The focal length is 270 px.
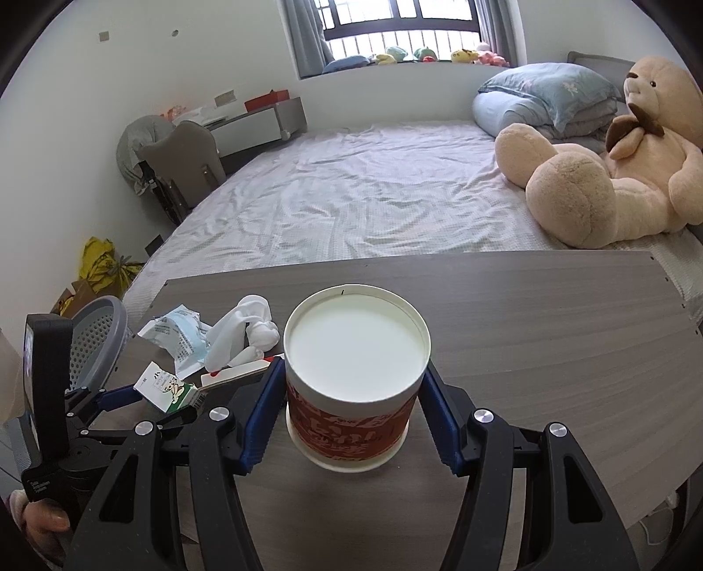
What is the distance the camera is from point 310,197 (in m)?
0.696

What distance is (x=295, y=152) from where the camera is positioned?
1142 mm

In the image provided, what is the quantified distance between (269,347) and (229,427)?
0.521ft

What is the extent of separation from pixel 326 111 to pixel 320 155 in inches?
27.83

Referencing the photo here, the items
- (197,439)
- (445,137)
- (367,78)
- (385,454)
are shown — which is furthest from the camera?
(367,78)

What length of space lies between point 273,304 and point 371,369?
0.214 metres

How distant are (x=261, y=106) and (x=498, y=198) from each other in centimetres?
140.6

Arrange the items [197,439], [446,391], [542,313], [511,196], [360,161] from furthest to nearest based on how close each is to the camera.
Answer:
1. [360,161]
2. [511,196]
3. [542,313]
4. [446,391]
5. [197,439]

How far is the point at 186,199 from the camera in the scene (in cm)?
123.4

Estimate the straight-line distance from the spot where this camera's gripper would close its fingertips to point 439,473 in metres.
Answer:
0.097

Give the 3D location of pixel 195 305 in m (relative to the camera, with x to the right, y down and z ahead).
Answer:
(-0.201, 0.015, 0.306)

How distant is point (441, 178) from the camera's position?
26.41 inches

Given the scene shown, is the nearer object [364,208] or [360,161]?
[364,208]

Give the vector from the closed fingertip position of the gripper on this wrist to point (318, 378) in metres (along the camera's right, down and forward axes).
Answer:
(-0.011, -0.010, -0.048)

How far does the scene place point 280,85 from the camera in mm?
1306

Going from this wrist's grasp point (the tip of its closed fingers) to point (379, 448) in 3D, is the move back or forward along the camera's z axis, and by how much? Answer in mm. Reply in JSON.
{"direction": "back", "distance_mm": 23}

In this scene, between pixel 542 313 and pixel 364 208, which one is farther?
pixel 364 208

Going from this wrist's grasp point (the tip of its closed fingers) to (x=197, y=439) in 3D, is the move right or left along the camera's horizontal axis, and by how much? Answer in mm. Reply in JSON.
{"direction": "left", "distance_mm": 44}

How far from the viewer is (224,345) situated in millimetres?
205

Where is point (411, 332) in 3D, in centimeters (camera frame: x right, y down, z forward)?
(2.2, 1.4, 9.7)

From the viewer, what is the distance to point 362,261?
0.993ft

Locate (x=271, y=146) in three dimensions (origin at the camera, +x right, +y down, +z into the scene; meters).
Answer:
(-0.467, -0.859, 1.351)

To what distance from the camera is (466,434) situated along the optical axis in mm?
67

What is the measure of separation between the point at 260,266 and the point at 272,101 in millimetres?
1306

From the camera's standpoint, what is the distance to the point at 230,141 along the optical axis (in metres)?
1.206

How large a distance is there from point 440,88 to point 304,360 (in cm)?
175.7

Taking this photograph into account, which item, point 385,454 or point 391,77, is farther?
point 391,77
